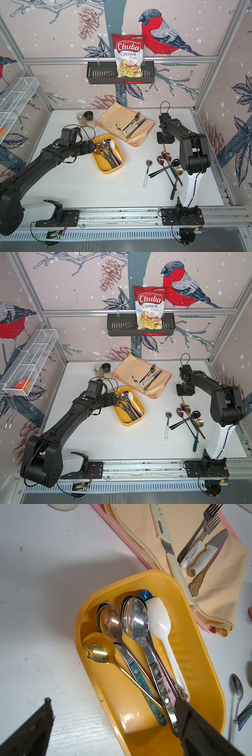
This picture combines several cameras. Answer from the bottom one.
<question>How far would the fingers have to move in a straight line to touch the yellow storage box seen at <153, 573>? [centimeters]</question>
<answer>15.4 centimeters</answer>
